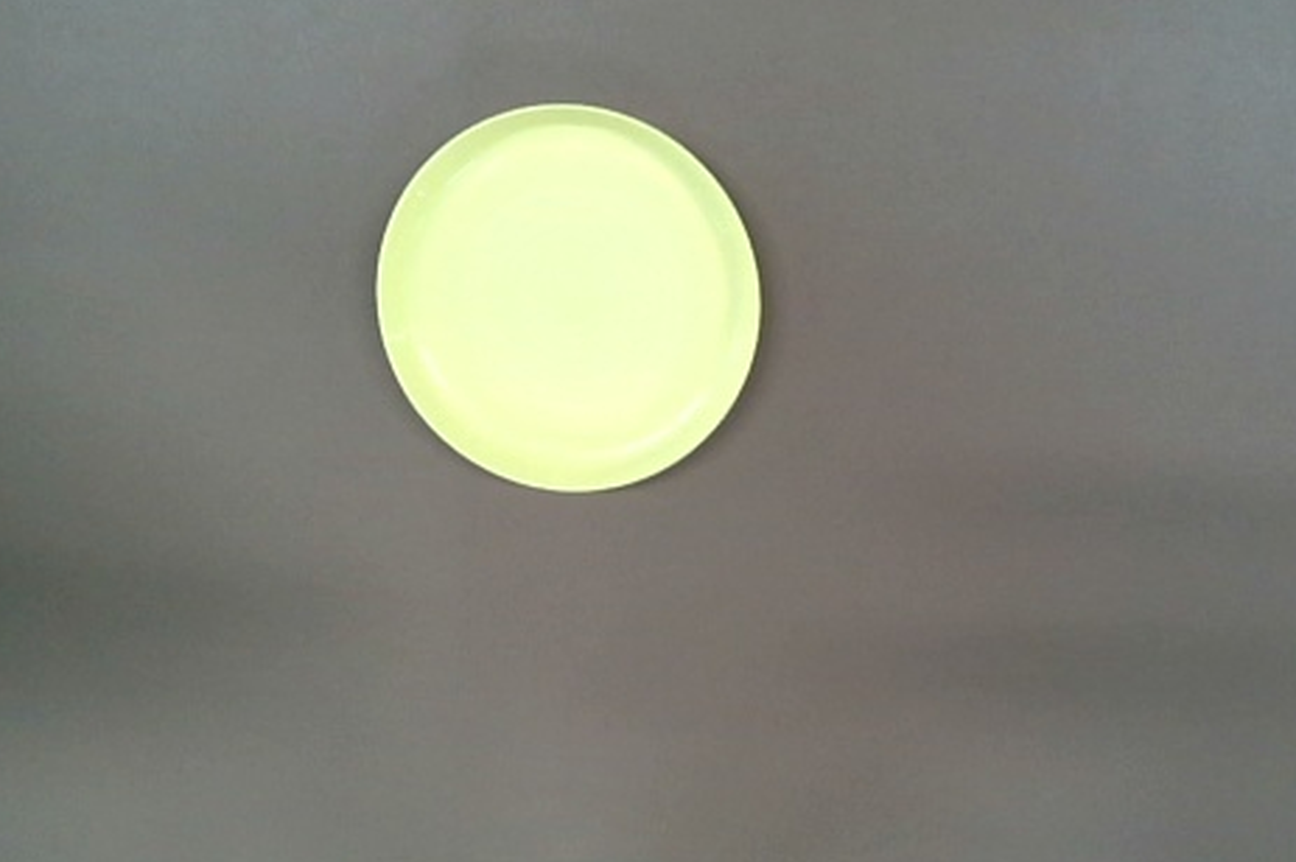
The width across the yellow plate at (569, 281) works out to 18 cm.
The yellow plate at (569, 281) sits 53 cm from the camera.
